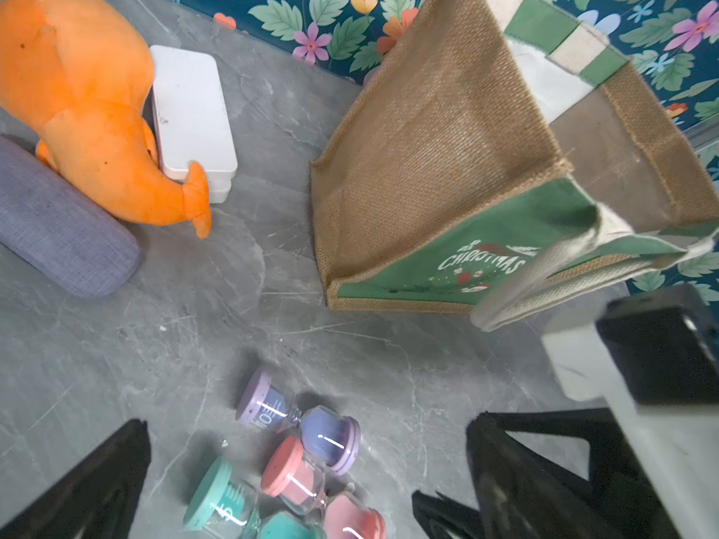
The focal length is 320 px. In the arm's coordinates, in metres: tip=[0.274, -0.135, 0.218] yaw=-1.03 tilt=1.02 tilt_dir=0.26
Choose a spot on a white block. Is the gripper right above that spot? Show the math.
White block: pixel (193, 110)
Spot straight below the gripper: (208, 437)
Error right in the picture ≈ -0.060 m
Error up in the picture ≈ 0.258 m
Picture right, in the arm's axes = (cos(yaw), sin(yaw)) = (cos(-1.03), sin(-1.03)) = (0.515, -0.857)
Picture up, in the arm's axes = (-sin(yaw), cos(yaw)) = (0.857, 0.515)
Move = error right · picture right + error up · picture up = -0.060 · (0.515, -0.857) + 0.258 · (0.857, 0.515) = (0.190, 0.184) m
New position = tip + move = (0.274, -0.135) + (0.190, 0.184) = (0.464, 0.049) m
Length of the move = √(0.190² + 0.184²) = 0.264 m
Lined up (within 0.02 m)? 0.264 ≥ 0.02, so no
